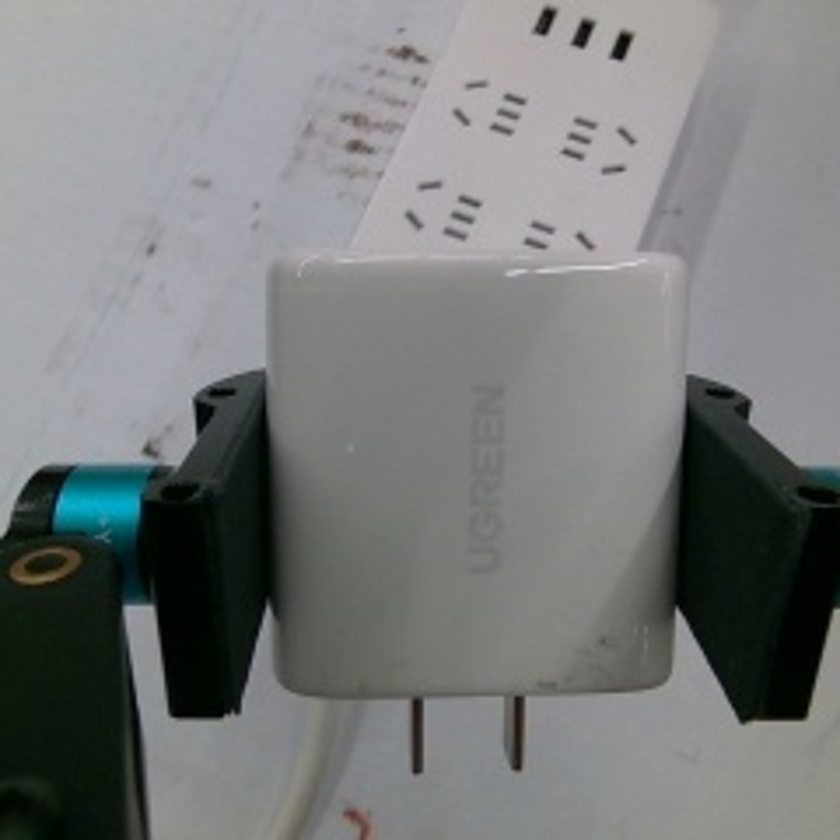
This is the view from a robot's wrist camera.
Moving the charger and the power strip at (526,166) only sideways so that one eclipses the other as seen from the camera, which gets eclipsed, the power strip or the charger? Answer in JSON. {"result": "the power strip"}
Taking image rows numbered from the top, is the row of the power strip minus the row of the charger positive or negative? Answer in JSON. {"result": "negative"}
